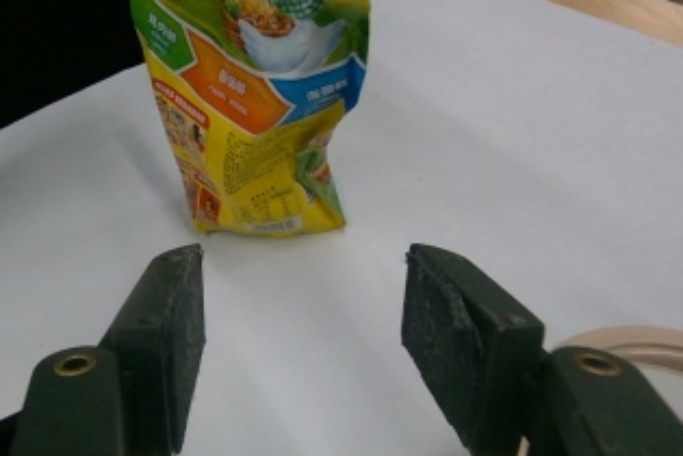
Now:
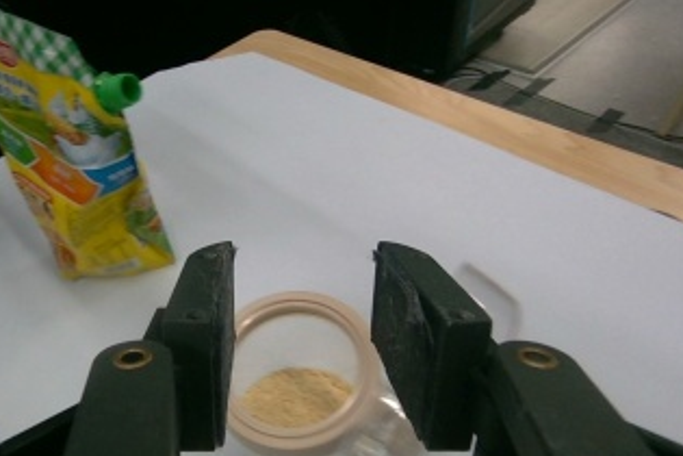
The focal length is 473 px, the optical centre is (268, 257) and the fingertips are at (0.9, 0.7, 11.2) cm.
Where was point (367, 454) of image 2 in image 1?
out of view
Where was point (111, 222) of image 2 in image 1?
[279, 164]
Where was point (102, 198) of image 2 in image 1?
[284, 127]
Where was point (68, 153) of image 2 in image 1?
[253, 50]
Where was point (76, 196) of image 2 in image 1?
[249, 120]
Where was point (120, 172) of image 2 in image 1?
[325, 89]
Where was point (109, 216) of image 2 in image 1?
[279, 154]
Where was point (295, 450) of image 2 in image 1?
out of view
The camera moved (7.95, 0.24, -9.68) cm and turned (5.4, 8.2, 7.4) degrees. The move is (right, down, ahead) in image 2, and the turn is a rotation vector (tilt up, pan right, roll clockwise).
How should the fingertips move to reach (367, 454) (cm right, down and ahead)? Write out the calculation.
In image 1: out of view, so can't triangulate
Depth by eye ≈ 18.9 cm
Right of the camera = (x − centre x) × depth ÷ focal length = (367 − 268) × 18.9 ÷ 473 = 4.0 cm
Down from the camera = (y − centre y) × depth ÷ focal length = (454 − 257) × 18.9 ÷ 473 = 7.9 cm
Offset = (right, down, depth) − fingertips = (4.0, 7.9, 18.9) − (0.9, 0.7, 11.2) = (3.1, 7.2, 7.7) cm
Would the fingertips close on that exact spot? no
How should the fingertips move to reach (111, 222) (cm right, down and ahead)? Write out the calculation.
In image 1: (279, 164)
Lens distortion: small
Corrected for the turn = (279, 164) rotated by (-5.4, -8.2, -7.4) degrees = (202, 213)
Disparity in x = 202 − 111 = 91 px
Pixels from centre = 202 − 268 = -66 px
Depth = (focal length × move right − pixels from centre × move ahead) ÷ disparity = (473 × 7.95 − (-66) × (-9.68)) ÷ 91 = (3760.35 − 638.88) ÷ 91 = 3121.47 ÷ 91 = 34.3 cm
Right of the camera = (x − centre x) × depth ÷ focal length = (111 − 268) × 34.3 ÷ 473 = -11.4 cm
Down from the camera = (y − centre y) × depth ÷ focal length = (222 − 257) × 34.3 ÷ 473 = -2.5 cm
Offset = (right, down, depth) − fingertips = (-11.4, -2.5, 34.3) − (0.9, 0.7, 11.2) = (-12.3, -3.2, 23.1) cm
Would the fingertips close on that exact spot? no
